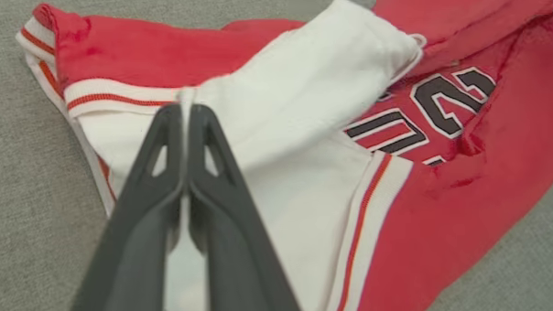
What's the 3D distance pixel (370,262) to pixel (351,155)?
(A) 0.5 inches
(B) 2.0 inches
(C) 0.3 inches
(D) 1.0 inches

B

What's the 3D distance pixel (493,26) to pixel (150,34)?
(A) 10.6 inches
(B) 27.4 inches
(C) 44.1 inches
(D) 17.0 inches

A

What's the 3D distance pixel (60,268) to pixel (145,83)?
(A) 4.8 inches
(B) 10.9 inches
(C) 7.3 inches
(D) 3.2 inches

D

